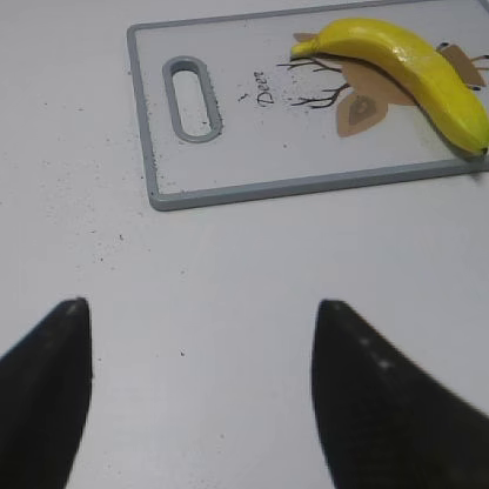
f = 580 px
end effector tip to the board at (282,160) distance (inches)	13
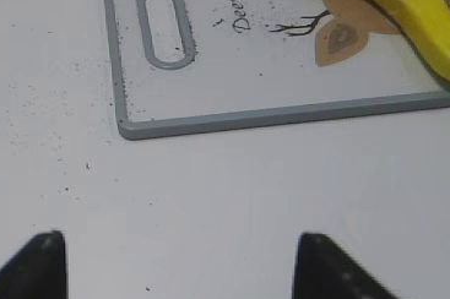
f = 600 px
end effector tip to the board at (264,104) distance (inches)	13
